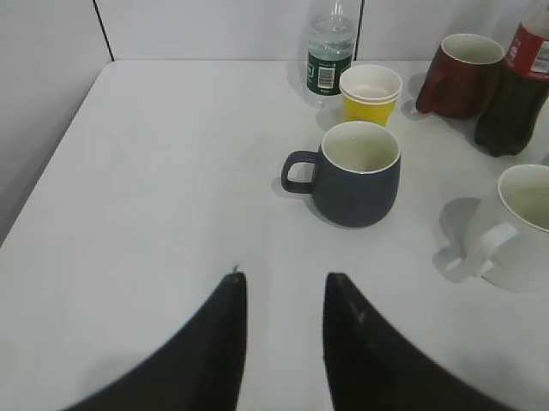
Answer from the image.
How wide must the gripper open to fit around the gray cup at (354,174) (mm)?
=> 94 millimetres.
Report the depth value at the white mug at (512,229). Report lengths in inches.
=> 13.4 inches.
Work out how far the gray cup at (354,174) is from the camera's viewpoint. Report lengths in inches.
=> 15.4 inches.
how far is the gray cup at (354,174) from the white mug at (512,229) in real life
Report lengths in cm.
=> 13.4 centimetres.
